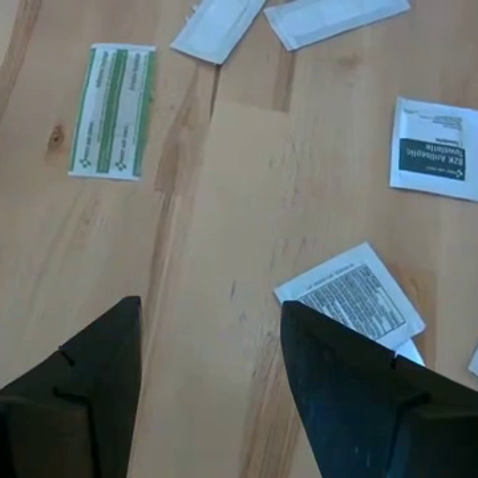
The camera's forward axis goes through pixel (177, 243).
in camera coordinates (x forward, y left, z up), what is the position of the square packet? use metres.
Answer: 0.213, -0.088, -0.025
Using the camera's axis convention (x forward, y left, z up), give the vector in metres that goes from the gripper's fingertips to the greenish strip.
Answer: 0.143, 0.048, 0.108
